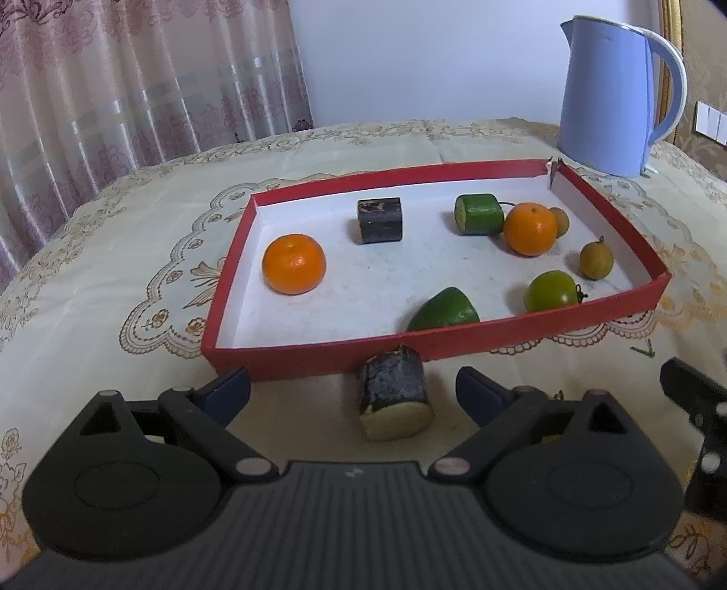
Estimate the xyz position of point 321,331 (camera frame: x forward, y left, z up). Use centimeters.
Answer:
(20.9, 2.0, -2.8)

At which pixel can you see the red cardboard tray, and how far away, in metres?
[523,333], 0.170 metres

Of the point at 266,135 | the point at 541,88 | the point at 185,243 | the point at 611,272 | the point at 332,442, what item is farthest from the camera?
the point at 266,135

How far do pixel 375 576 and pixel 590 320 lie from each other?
19.9cm

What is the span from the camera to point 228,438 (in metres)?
0.07

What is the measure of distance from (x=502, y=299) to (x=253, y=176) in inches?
13.99

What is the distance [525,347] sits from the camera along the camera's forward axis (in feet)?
0.59

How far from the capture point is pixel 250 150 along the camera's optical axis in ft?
1.72

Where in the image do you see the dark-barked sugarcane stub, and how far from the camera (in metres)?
[394, 398], 0.137 metres

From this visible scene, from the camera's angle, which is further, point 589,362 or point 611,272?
point 611,272

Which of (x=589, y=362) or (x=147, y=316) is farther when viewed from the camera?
(x=147, y=316)

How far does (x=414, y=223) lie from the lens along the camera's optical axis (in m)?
0.28

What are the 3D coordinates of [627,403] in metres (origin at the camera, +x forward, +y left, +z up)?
(0.137, -0.156, -0.067)

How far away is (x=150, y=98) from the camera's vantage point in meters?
0.72

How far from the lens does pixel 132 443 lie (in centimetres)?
5.9

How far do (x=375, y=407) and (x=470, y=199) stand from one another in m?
0.18

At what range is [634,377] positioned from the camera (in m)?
0.15

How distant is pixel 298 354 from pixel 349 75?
1182 mm

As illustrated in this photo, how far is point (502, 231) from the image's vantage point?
24.6 centimetres
